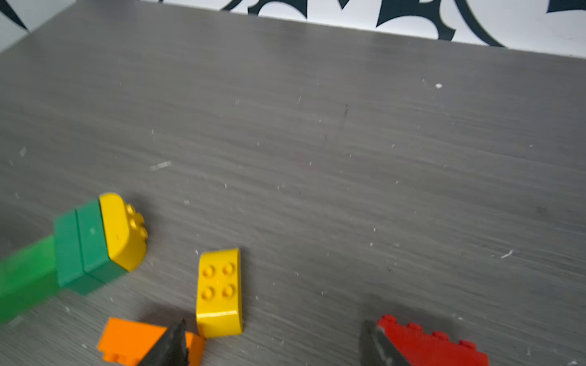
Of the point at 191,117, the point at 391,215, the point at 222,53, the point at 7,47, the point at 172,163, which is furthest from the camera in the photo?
the point at 7,47

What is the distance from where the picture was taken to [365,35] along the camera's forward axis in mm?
430

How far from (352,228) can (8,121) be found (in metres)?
0.455

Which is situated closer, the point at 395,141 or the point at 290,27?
the point at 395,141

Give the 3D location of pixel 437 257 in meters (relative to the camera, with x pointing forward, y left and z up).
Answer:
(0.236, -0.120, -0.057)

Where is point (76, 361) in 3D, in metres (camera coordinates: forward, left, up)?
(0.196, 0.161, -0.124)

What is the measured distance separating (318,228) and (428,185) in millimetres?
117

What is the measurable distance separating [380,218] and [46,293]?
0.290 m

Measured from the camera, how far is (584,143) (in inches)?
11.79

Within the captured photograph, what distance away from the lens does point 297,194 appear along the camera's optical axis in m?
0.269

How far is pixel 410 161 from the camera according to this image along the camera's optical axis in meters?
0.289

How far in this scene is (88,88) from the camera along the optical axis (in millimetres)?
374

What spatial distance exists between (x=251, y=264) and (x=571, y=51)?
0.521 m

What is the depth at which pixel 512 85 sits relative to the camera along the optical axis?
35.4cm

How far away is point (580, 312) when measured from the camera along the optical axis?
21.3cm

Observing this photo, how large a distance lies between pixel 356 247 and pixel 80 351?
0.749ft

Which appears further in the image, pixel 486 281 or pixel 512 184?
pixel 512 184

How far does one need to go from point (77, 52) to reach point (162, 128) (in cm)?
26.5

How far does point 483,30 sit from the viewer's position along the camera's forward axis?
0.420 m

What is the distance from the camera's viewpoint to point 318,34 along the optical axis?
438mm

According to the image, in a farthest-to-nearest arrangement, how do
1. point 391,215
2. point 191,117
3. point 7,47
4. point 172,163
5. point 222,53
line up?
point 7,47
point 222,53
point 191,117
point 172,163
point 391,215

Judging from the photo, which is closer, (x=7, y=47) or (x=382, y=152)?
(x=382, y=152)

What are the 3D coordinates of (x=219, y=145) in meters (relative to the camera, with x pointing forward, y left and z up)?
(0.307, 0.084, 0.040)
